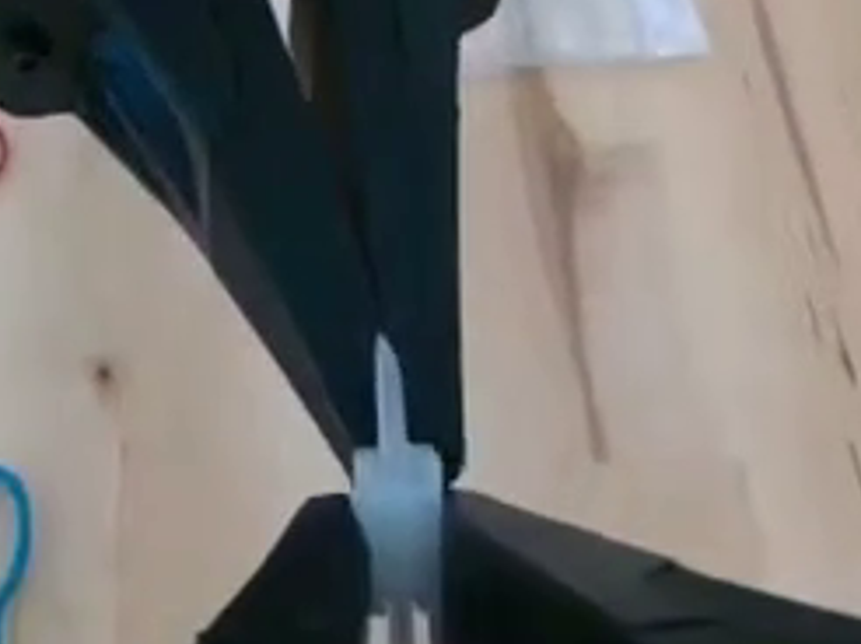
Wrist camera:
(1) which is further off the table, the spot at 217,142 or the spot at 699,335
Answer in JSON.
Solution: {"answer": "spot at 217,142"}
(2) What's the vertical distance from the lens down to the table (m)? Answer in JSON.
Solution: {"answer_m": 0.295}
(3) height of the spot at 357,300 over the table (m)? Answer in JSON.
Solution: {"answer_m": 0.197}
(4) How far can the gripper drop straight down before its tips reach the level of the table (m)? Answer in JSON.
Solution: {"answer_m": 0.190}
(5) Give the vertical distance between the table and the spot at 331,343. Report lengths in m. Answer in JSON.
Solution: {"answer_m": 0.196}
